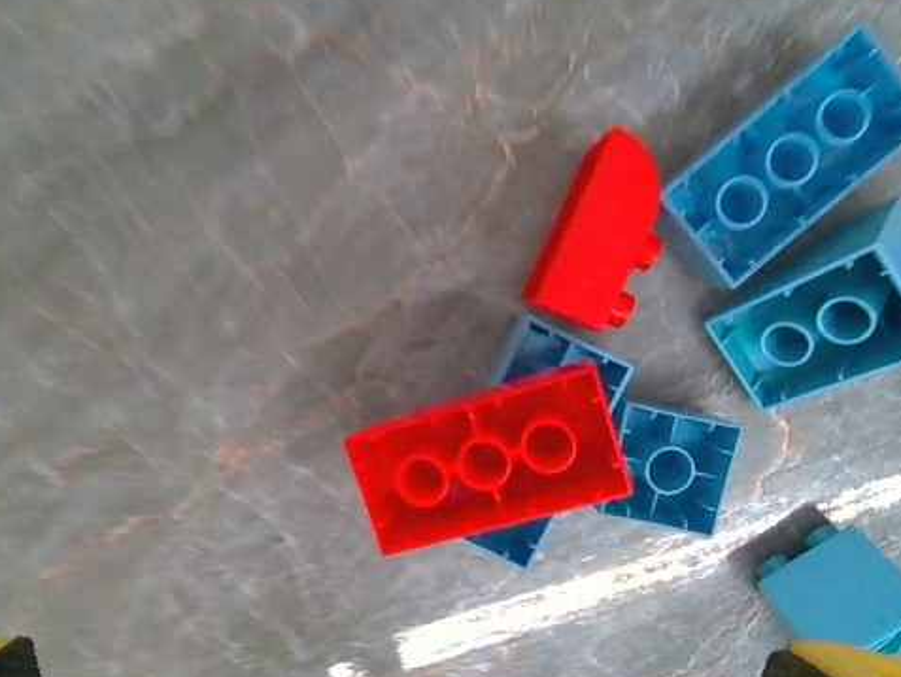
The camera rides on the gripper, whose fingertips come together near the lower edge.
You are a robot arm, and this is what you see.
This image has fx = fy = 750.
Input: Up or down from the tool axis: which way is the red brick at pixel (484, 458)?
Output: Down.
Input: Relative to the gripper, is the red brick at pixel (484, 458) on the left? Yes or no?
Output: No.
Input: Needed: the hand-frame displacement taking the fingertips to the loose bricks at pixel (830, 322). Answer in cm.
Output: 11.2 cm to the right, 0.6 cm up, 11.5 cm forward.
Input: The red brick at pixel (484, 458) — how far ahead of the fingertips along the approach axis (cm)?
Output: 8.9 cm.
